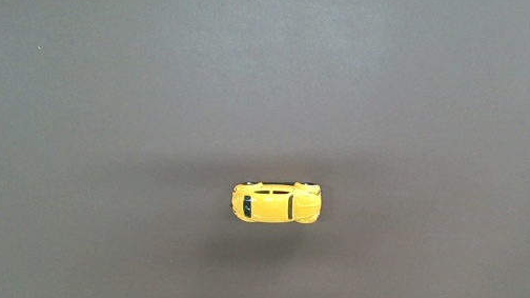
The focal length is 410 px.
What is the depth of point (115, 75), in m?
0.454
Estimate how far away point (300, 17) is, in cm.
44.0
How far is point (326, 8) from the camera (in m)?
0.438
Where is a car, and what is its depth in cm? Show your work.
Pixel: (257, 201)
Edge pixels: (231, 202), (321, 202)
Size in pixels = 321 - 231 = 90 px
Physical size ≈ 10.4 cm
Distance = focal length * physical size / size in pixels = 410 * 10.4 / 90 = 47.4 cm
